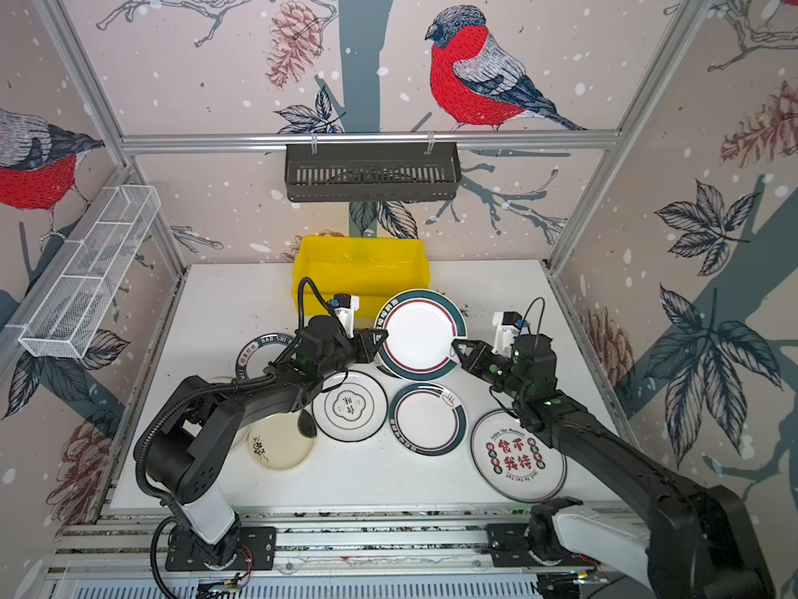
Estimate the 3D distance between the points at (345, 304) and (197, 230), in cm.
64.0
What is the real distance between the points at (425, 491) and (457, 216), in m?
0.756
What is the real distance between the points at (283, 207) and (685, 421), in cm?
106.8
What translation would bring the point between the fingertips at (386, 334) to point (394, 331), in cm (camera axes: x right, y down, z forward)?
1.8, -0.5, 0.2
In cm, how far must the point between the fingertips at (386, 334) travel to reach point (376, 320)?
3.8
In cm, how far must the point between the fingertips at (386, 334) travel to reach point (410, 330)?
5.5
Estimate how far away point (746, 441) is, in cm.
65.9
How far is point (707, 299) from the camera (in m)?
0.722
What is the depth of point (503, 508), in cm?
80.5
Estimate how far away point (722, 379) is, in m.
0.697
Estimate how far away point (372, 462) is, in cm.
85.3
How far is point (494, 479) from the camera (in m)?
0.822
